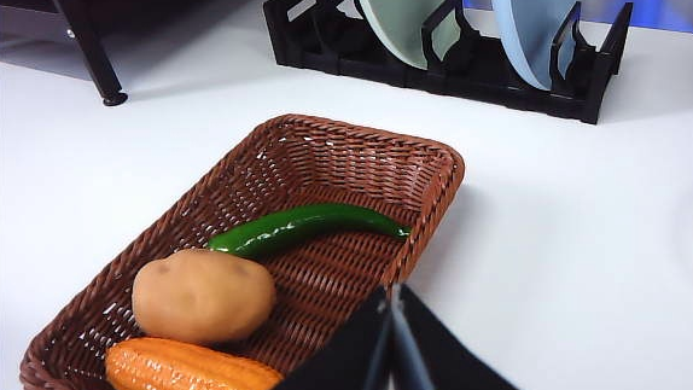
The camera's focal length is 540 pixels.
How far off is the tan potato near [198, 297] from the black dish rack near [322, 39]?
I'd say 43.1 centimeters.
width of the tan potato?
That'd be about 6.0 centimeters.
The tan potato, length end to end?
Estimated 8.8 centimeters.
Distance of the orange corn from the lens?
Around 31.7 centimeters.
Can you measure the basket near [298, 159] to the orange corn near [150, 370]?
Approximately 23.5 centimeters.
